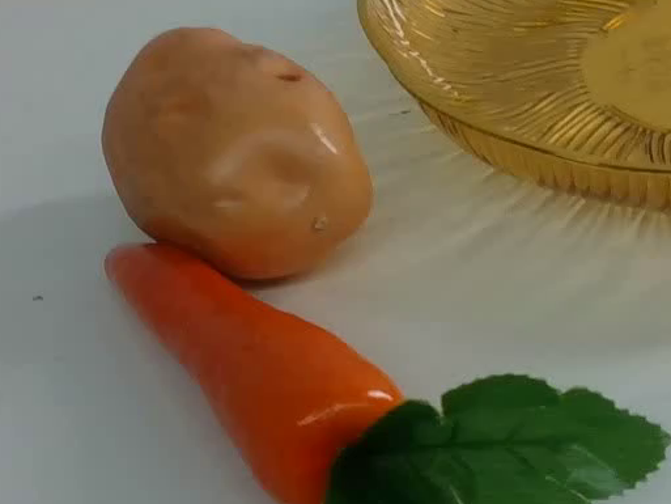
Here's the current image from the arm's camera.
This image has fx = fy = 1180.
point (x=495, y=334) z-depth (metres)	0.325
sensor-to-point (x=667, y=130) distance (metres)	0.385
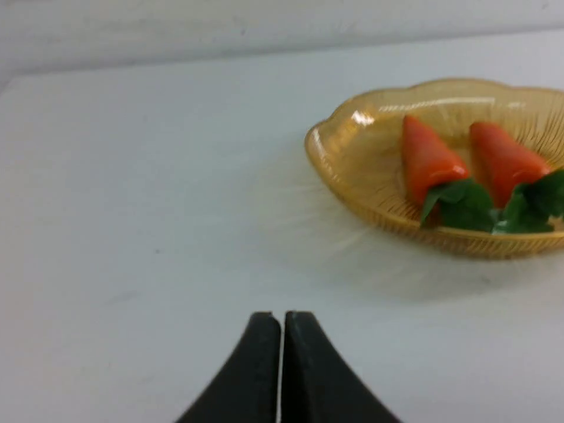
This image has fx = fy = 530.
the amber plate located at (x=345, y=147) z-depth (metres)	0.445
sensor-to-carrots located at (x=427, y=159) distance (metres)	0.380
